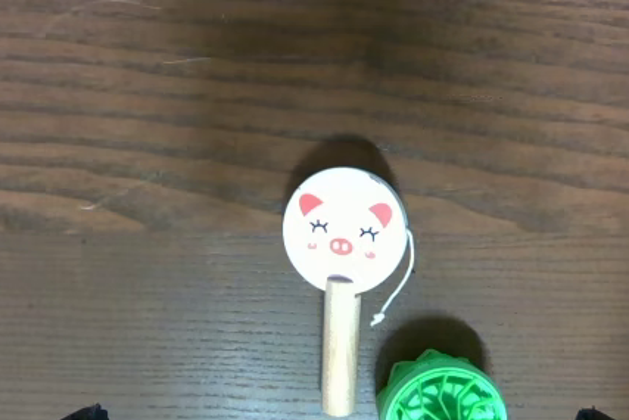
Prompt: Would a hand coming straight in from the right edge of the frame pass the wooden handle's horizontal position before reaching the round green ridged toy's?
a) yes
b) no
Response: b

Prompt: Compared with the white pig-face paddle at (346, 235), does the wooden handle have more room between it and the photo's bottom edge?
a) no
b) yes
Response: a

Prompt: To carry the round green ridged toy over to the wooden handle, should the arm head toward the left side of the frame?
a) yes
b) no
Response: a

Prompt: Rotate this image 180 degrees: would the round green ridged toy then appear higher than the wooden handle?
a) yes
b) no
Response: a

